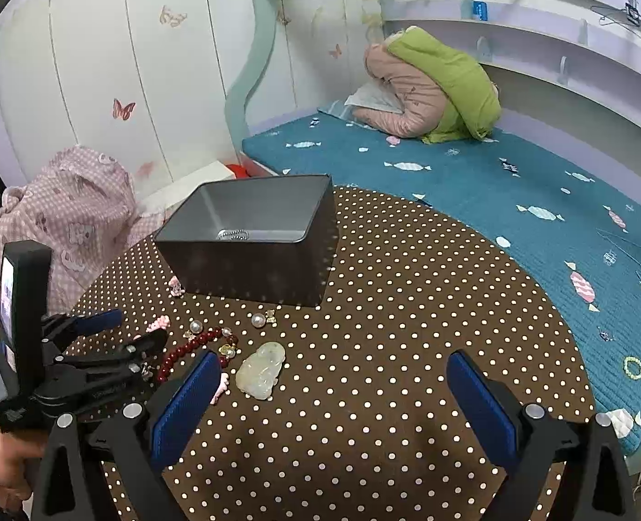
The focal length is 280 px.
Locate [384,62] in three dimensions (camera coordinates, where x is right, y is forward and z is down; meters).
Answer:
(0.283, 1.050, -0.924)

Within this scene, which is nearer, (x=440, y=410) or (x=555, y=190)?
(x=440, y=410)

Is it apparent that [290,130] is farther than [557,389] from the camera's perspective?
Yes

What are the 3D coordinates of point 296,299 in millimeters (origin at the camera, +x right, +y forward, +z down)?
(-19, 222, 31)

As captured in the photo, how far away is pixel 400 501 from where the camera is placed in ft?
0.362

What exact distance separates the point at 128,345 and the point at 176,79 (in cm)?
138.8

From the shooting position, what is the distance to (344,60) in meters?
1.420

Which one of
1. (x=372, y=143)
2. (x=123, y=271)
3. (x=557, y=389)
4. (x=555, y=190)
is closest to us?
(x=557, y=389)

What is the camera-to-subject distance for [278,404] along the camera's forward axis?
0.169 m

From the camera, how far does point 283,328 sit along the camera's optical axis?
0.215 metres

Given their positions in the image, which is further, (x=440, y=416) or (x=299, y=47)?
(x=299, y=47)

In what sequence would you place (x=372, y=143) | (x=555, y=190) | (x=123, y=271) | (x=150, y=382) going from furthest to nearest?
(x=372, y=143) > (x=555, y=190) > (x=123, y=271) > (x=150, y=382)

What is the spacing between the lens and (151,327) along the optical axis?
0.222m

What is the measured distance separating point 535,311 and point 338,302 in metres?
0.168

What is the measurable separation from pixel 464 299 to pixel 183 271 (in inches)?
9.50

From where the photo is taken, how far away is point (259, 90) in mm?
1289

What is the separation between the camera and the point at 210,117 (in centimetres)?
124.3

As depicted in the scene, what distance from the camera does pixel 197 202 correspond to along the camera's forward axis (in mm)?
269

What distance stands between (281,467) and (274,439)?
0.065 ft

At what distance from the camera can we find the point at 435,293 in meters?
0.215

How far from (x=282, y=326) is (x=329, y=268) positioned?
0.069 meters

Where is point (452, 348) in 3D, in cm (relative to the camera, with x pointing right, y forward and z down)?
(9.3, 17.7, 6.2)

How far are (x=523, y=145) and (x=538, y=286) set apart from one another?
1.319 meters
